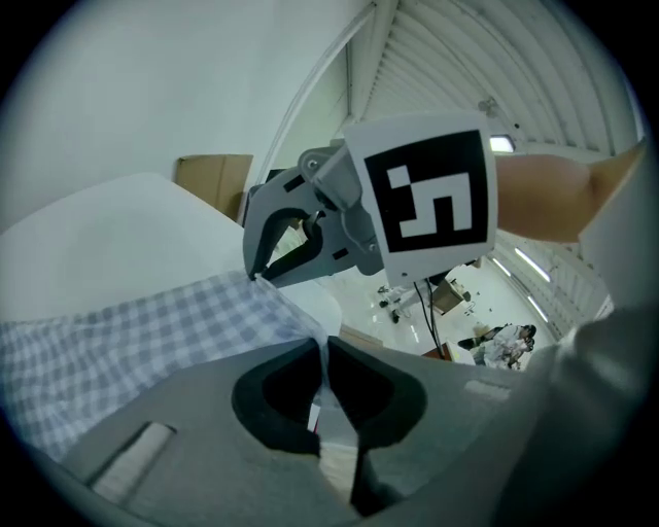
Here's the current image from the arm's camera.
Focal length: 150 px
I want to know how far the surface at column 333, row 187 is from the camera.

around 90 millimetres

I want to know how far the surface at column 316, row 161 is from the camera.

around 100 millimetres

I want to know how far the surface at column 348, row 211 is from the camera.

around 108 millimetres

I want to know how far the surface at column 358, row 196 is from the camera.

around 91 millimetres

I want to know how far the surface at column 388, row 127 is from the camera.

around 61 millimetres

